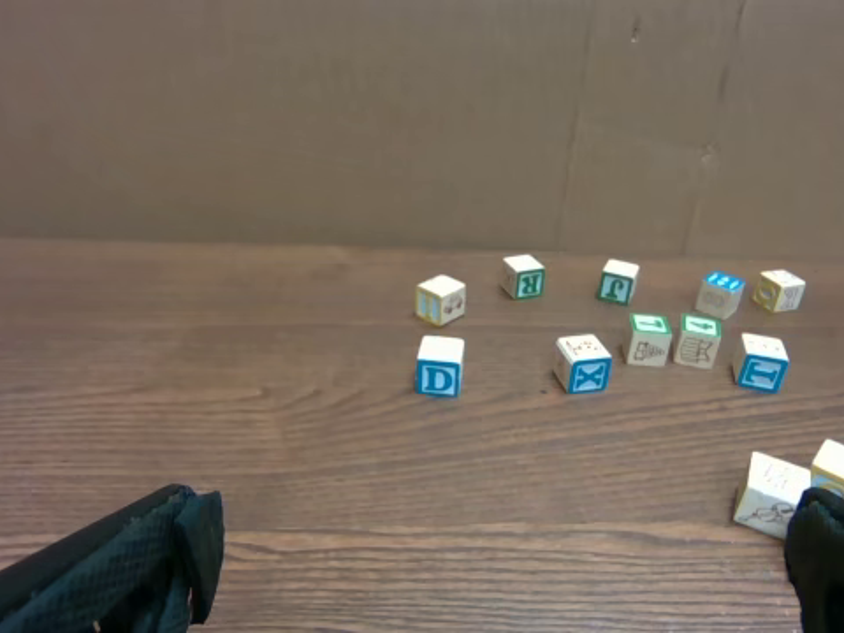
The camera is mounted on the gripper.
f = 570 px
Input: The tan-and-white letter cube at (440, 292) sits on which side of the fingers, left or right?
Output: Left, that's it.
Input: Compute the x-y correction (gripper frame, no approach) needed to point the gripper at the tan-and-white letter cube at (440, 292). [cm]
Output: Move the gripper 3.5 cm left and 11.4 cm down.
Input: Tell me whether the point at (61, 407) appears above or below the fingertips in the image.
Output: The point at (61, 407) appears above the fingertips in the image.
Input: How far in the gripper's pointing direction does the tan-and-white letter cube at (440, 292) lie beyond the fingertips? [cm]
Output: Something like 35.6 cm.
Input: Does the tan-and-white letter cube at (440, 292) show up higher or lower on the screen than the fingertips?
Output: The tan-and-white letter cube at (440, 292) is higher in the picture.
